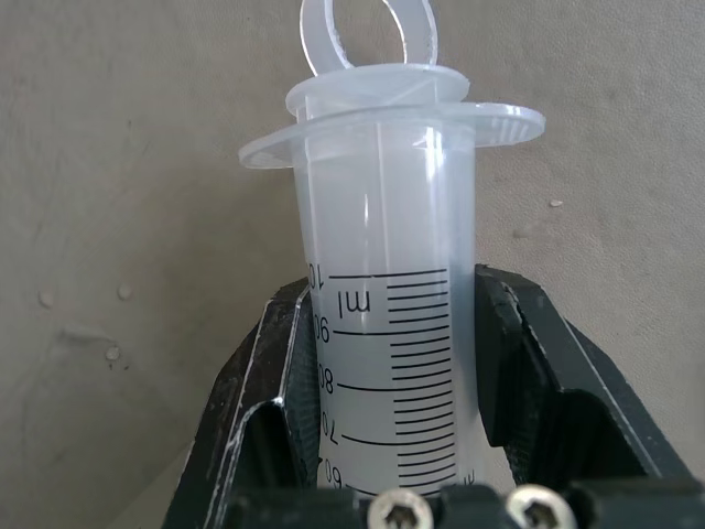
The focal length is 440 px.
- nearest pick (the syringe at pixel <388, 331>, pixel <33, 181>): the syringe at pixel <388, 331>
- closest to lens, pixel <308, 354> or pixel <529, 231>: pixel <308, 354>
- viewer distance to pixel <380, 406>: 3.1 in
